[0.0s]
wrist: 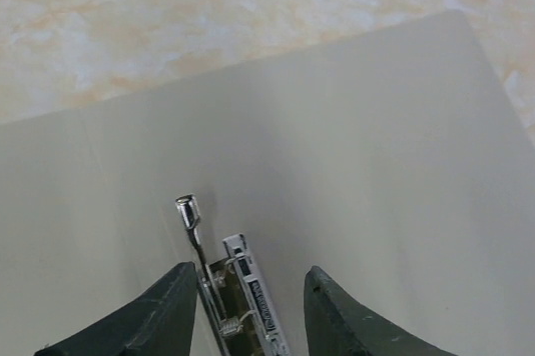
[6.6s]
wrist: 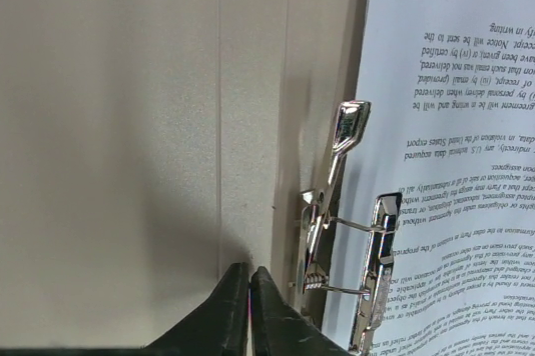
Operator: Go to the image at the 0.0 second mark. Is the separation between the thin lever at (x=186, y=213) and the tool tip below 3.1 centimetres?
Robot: no
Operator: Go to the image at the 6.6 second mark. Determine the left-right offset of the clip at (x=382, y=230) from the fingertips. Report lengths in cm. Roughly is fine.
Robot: My estimate is 5 centimetres to the right.
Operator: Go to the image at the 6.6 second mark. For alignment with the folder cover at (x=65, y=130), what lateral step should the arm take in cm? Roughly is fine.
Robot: Roughly 5 centimetres to the left.
